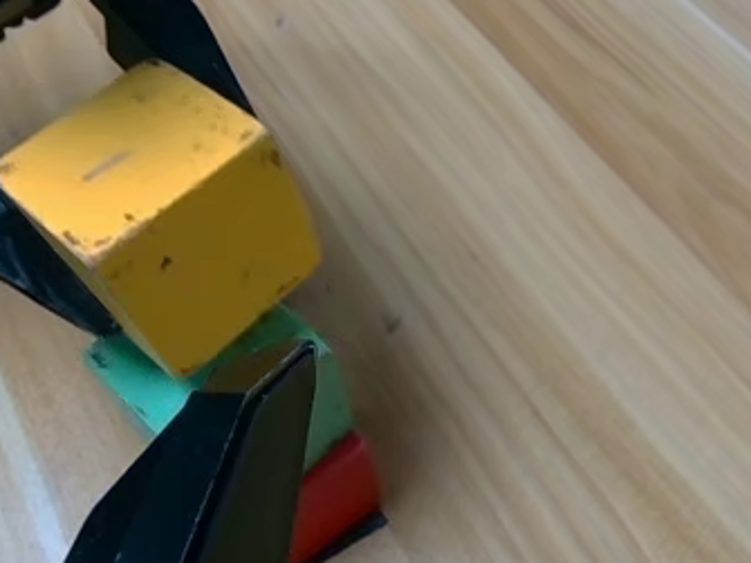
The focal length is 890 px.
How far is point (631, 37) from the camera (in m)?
0.369
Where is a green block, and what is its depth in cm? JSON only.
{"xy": [142, 386], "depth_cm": 19.7}
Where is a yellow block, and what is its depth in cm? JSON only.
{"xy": [162, 191], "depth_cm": 16.5}
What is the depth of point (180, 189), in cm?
16.5
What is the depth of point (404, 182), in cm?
33.0
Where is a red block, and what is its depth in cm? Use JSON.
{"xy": [341, 487], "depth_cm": 23.7}
